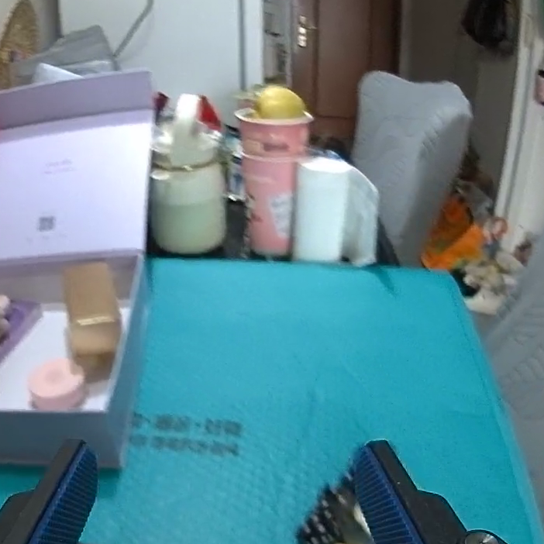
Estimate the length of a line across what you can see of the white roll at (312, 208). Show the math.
Physical span ≈ 6.1 cm
Opposite edges: (294, 207), (347, 211)
Apparent span = √((347 − 294)² + (211 − 207)²) = 53 px
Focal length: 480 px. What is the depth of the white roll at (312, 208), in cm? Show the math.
Distance from the camera = focal length × physical span / apparent span = 480 × 6.1 / 53 = 55.2 cm
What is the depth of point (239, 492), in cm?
31.3
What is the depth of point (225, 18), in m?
0.978
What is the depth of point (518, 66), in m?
1.446
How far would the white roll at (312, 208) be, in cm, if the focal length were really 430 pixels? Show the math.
Distance from the camera = focal length × physical span / apparent span = 430 × 6.1 / 53 = 49.5 cm
